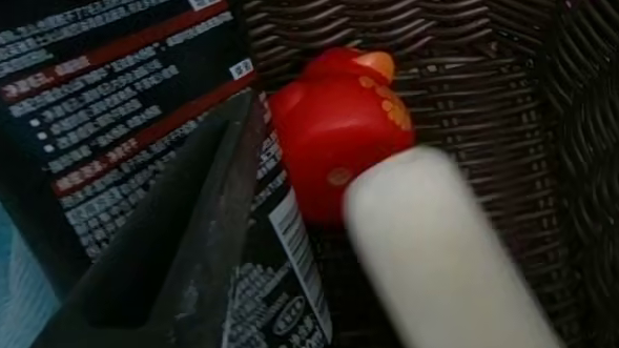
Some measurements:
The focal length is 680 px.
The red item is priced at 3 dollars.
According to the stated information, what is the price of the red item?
3 dollars
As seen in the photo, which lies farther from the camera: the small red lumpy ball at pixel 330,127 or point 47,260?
small red lumpy ball at pixel 330,127
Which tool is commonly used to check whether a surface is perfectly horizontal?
A spirit level
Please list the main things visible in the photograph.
Woven basket, printed package, shiny red object, pale rounded object, dark gripper finger
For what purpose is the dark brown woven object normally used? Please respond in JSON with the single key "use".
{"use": "holding and storing items"}
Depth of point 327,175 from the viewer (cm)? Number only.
19.3
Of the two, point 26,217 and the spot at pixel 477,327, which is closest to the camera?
point 26,217
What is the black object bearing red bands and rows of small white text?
A printed package
